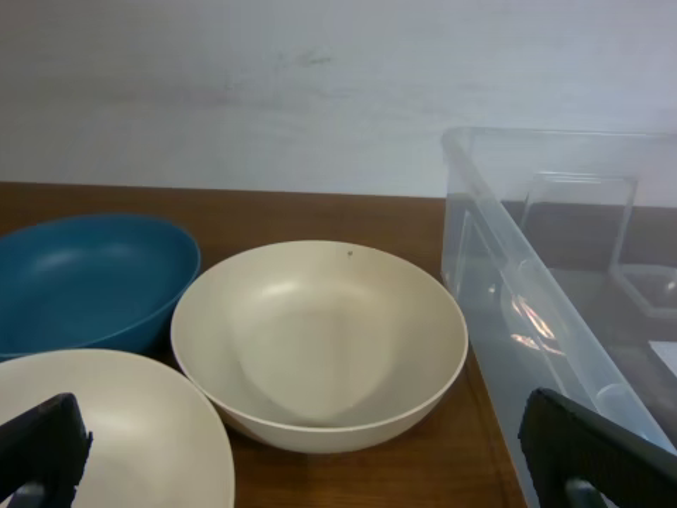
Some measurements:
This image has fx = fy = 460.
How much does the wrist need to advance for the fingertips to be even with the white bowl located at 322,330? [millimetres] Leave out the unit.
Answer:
237
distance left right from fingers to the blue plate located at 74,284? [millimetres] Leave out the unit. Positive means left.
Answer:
+220
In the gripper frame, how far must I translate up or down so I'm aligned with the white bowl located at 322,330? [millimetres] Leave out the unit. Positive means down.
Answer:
+147
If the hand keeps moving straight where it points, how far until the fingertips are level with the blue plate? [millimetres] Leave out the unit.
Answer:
299
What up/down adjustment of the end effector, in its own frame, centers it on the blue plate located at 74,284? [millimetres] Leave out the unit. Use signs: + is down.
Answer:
+140
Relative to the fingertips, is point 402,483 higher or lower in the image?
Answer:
lower
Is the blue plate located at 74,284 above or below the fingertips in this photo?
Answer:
above
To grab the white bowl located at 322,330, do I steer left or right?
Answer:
right
